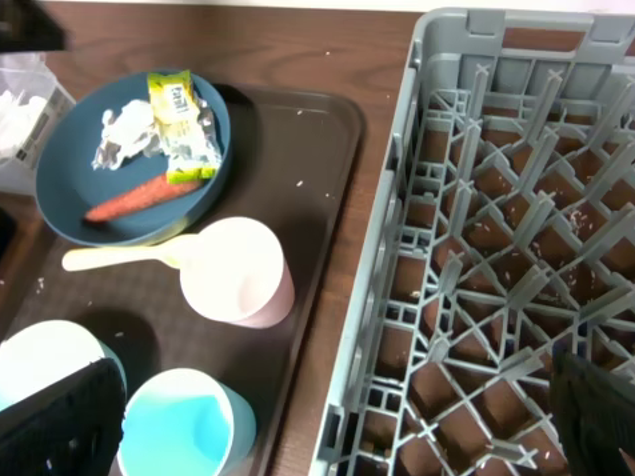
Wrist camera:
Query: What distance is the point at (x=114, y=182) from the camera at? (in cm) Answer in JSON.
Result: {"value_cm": 46.3}
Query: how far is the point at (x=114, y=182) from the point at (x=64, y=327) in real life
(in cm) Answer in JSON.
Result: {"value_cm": 17.2}
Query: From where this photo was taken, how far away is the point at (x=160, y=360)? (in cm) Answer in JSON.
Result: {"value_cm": 37.9}
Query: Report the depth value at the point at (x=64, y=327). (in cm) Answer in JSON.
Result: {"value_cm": 35.3}
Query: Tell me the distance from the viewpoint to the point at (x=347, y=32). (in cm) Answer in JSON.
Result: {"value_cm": 49.6}
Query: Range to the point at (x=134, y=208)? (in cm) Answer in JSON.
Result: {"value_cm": 42.5}
